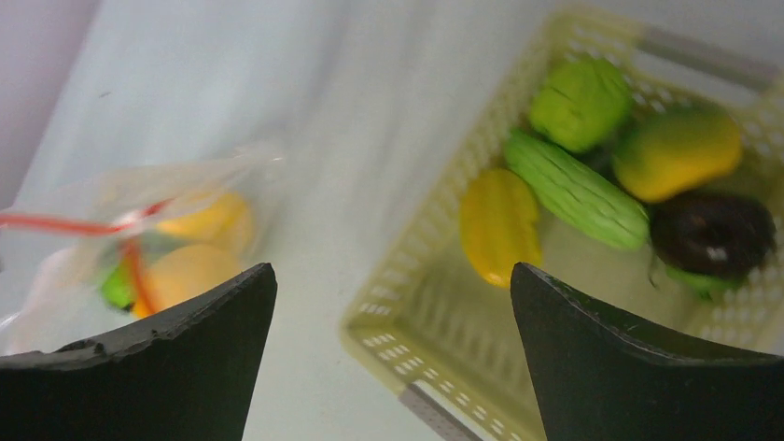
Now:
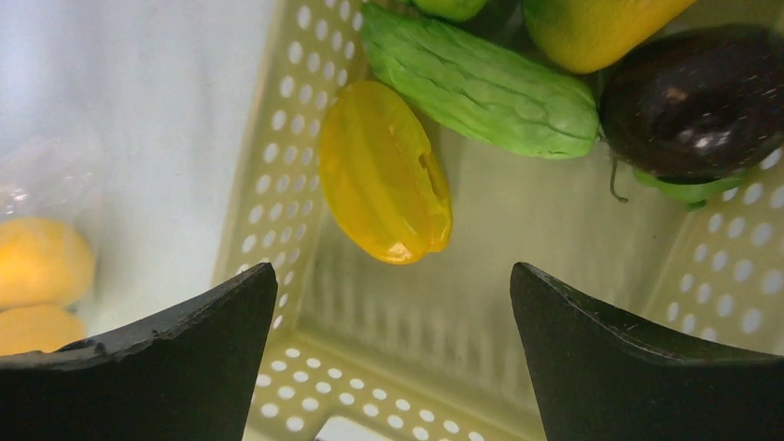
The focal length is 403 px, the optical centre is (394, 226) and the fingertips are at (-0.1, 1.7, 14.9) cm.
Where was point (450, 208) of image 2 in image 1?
[543, 258]
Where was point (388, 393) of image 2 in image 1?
[454, 386]
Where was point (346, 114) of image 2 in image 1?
[486, 185]
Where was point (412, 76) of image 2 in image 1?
[537, 172]
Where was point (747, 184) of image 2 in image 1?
[738, 288]
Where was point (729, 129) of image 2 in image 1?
[727, 245]
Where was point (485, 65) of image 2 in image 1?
[584, 178]
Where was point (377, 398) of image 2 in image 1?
[447, 385]
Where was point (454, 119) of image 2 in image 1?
[556, 205]
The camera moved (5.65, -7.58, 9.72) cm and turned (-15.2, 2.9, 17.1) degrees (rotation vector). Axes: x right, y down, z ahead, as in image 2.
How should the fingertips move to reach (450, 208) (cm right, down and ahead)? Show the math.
In image 1: (543, 258)
Lens distortion: small
With the camera's turn undone = (543, 258) rotated by (15.2, -2.9, -17.1) degrees = (511, 109)
Shift in y = 109 − 208 = -99 px
Pixels from centre = 109 − 226 = -117 px
Depth = (focal length × move down − pixels from centre × move ahead) ÷ shift = (403 × (-7.58) − (-117) × 9.72) ÷ (-99) = (-3054.74 − (-1137.24)) ÷ (-99) = -1917.5 ÷ (-99) = 19.4 cm
Right of the camera = (x − centre x) × depth ÷ focal length = (450 − 394) × 19.4 ÷ 403 = 2.7 cm
Down from the camera = (y − centre y) × depth ÷ focal length = (208 − 226) × 19.4 ÷ 403 = -0.9 cm
Offset = (right, down, depth) − fingertips = (2.7, -0.9, 19.4) − (-0.1, 1.7, 14.9) = (2.8, -2.6, 4.5) cm
Between the fingers? no
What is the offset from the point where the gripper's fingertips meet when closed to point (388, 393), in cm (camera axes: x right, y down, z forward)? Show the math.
In image 1: (454, 386)
Lens distortion: small
With the camera's turn undone = (454, 386) rotated by (15.2, -2.9, -17.1) degrees = (457, 253)
Shift in y = 253 − 393 = -140 px
Pixels from centre = 253 − 226 = 27 px
Depth = (focal length × move down − pixels from centre × move ahead) ÷ shift = (403 × (-7.58) − 27 × 9.72) ÷ (-140) = (-3054.74 − 262.44) ÷ (-140) = -3317.18 ÷ (-140) = 23.7 cm
Right of the camera = (x − centre x) × depth ÷ focal length = (388 − 394) × 23.7 ÷ 403 = -0.4 cm
Down from the camera = (y − centre y) × depth ÷ focal length = (393 − 226) × 23.7 ÷ 403 = 9.8 cm
Offset = (right, down, depth) − fingertips = (-0.4, 9.8, 23.7) − (-0.1, 1.7, 14.9) = (-0.3, 8.1, 8.8) cm
Between the fingers? no
